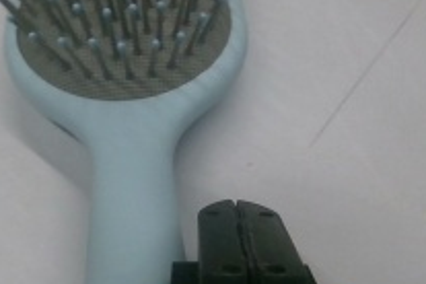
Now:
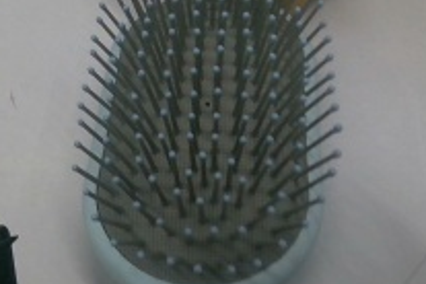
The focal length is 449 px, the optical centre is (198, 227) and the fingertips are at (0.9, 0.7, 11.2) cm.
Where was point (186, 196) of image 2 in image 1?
[108, 14]
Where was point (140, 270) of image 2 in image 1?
[65, 92]
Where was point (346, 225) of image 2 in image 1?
[269, 74]
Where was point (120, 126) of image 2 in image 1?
out of view
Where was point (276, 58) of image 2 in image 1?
out of view
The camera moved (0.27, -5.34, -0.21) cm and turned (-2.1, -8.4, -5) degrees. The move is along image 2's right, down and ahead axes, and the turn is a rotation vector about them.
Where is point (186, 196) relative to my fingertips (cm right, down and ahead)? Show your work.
Same point in image 1: (108, 14)
Lens distortion: small
Without the rotation = (108, 14) rotated by (2.1, 8.4, 5) degrees = (193, -7)
Disparity in y = -7 − 196 = -203 px
Pixels from centre = -7 − 227 = -234 px
Depth = (focal length × move down − pixels from centre × move ahead) / disparity = (449 × (-5.34) − (-234) × (-0.21)) / (-203) = (-2397.66 − 49.14) / (-203) = -2446.8 / (-203) = 12.1 cm
Right of the camera = (x − centre x) × depth / focal length = (186 − 198) × 12.1 / 449 = -0.3 cm
Down from the camera = (y − centre y) × depth / focal length = (196 − 227) × 12.1 / 449 = -0.8 cm
From the fingertips = (right, down, depth) − fingertips = (-0.3, -0.8, 12.1) − (0.9, 0.7, 11.2) = (-1.2, -1.5, 0.9) cm
Is that point where the fingertips would close? maybe
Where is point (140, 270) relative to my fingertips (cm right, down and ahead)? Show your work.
Same point in image 1: (65, 92)
Lens distortion: small
Without the rotation = (65, 92) rotated by (2.1, 8.4, 5) degrees = (145, 70)
Disparity in y = 70 − 270 = -200 px
Pixels from centre = 70 − 227 = -157 px
Depth = (focal length × move down − pixels from centre × move ahead) / disparity = (449 × (-5.34) − (-157) × (-0.21)) / (-200) = (-2397.66 − 32.97) / (-200) = -2430.63 / (-200) = 12.2 cm
Right of the camera = (x − centre x) × depth / focal length = (140 − 198) × 12.2 / 449 = -1.6 cm
Down from the camera = (y − centre y) × depth / focal length = (270 − 227) × 12.2 / 449 = 1.2 cm
From the fingertips = (right, down, depth) − fingertips = (-1.6, 1.2, 12.2) − (0.9, 0.7, 11.2) = (-2.5, 0.5, 1.0) cm
Is that point where the fingertips would close? maybe
